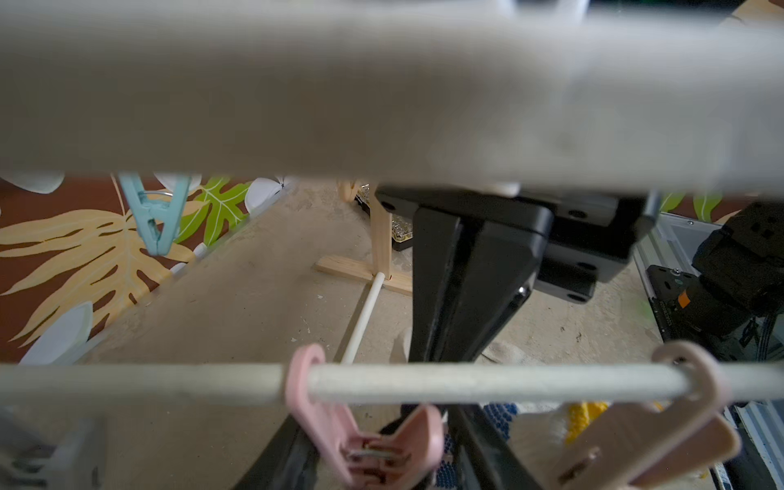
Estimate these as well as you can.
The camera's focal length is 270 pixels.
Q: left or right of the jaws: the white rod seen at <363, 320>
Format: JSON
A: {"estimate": "left"}
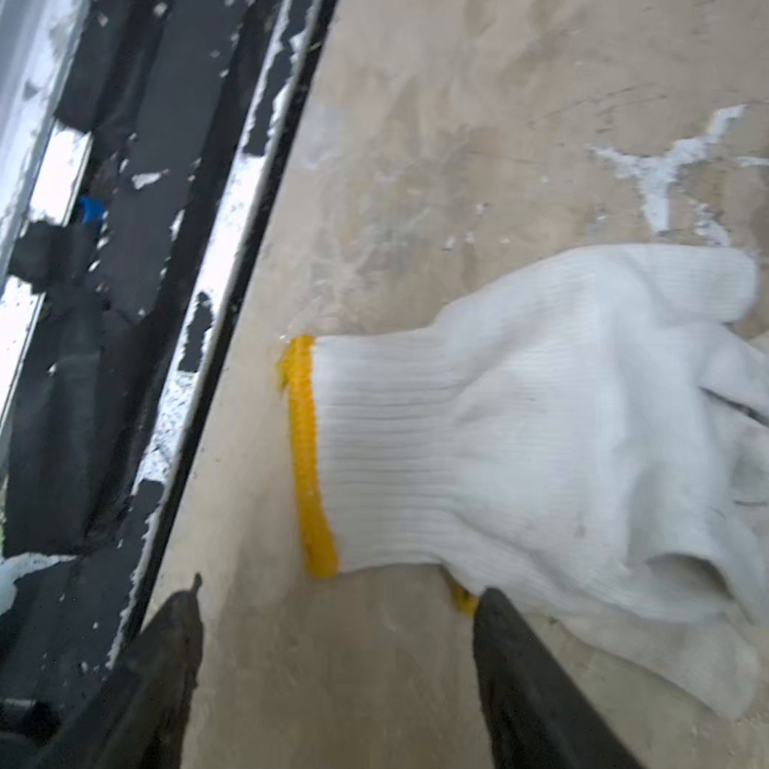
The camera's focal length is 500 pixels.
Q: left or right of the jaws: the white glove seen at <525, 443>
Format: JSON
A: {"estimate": "right"}
